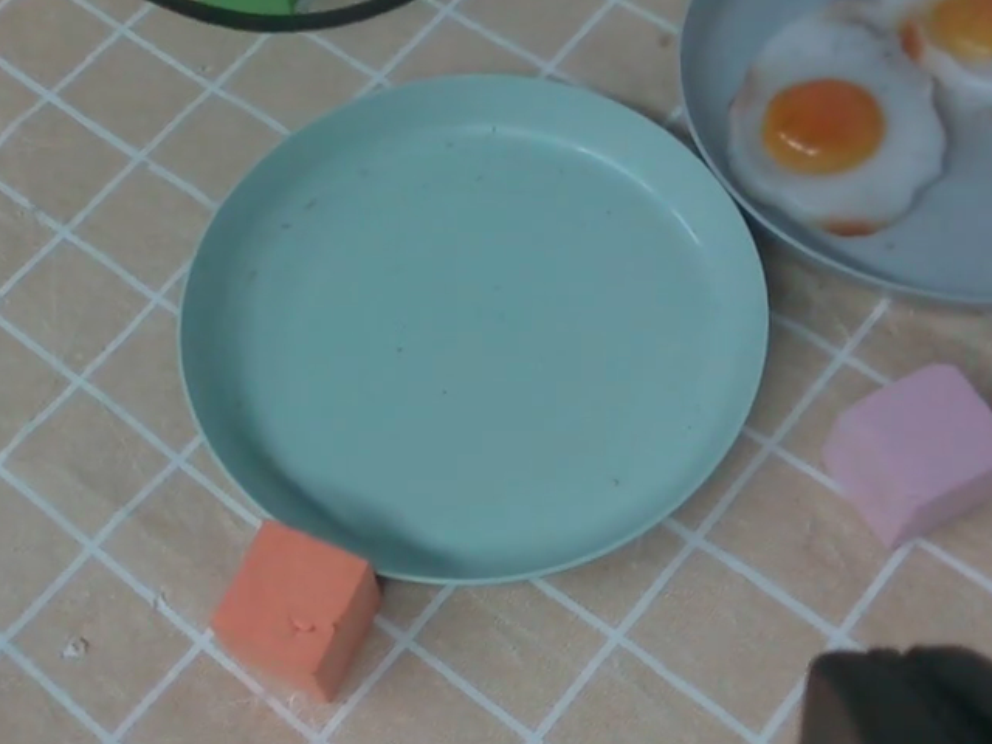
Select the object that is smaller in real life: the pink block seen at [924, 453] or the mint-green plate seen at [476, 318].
pink block

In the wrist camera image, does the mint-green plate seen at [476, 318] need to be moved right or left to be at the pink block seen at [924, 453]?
right

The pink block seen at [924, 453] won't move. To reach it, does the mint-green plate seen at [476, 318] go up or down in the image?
down

